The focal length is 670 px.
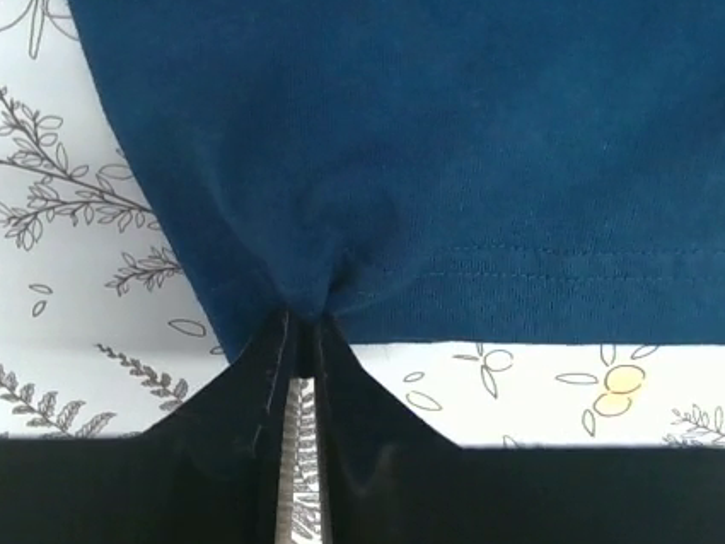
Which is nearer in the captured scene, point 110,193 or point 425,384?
point 110,193

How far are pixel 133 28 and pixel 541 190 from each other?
0.274ft

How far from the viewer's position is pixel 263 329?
127mm

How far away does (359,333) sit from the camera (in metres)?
0.151

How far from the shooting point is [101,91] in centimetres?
12.1

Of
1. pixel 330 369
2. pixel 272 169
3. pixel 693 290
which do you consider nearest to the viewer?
pixel 330 369

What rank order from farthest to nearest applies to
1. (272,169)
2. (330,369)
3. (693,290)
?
(693,290)
(272,169)
(330,369)

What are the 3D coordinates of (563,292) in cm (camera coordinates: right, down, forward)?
(4.3, 0.4, 14.9)

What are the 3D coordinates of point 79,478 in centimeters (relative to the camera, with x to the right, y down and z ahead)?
(-1.4, 1.0, 3.2)

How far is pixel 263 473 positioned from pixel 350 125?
6.6cm

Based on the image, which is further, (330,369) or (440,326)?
(440,326)

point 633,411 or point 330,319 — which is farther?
point 633,411

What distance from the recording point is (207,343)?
0.504ft

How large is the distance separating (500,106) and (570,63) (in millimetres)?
14

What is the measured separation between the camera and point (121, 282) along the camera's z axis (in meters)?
0.144

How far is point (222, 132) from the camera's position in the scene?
126 mm

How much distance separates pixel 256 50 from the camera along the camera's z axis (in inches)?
4.68

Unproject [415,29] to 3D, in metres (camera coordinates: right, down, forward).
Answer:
(0.009, -0.043, 0.118)

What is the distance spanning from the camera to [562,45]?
120 millimetres

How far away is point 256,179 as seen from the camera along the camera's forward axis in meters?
0.130

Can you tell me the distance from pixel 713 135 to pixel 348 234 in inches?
2.85

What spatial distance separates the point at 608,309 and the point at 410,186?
0.055 metres

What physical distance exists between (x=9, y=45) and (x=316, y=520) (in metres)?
0.140
